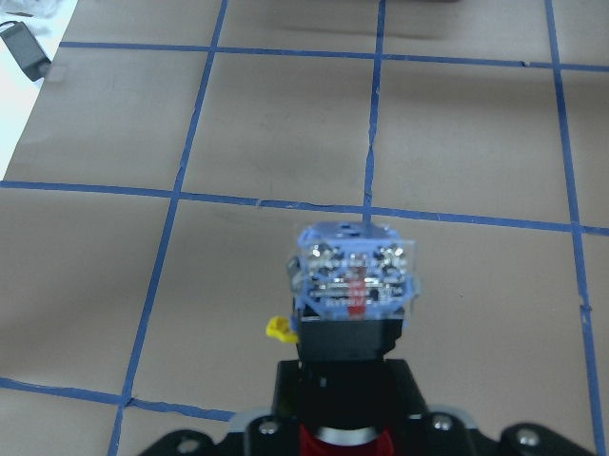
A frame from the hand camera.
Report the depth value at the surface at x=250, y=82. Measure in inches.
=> Around 24.0 inches
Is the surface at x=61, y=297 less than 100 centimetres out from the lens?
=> Yep
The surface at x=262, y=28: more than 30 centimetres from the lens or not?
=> Yep
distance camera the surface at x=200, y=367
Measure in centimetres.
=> Around 46.9 centimetres
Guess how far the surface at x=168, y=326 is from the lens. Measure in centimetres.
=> Around 48.9 centimetres
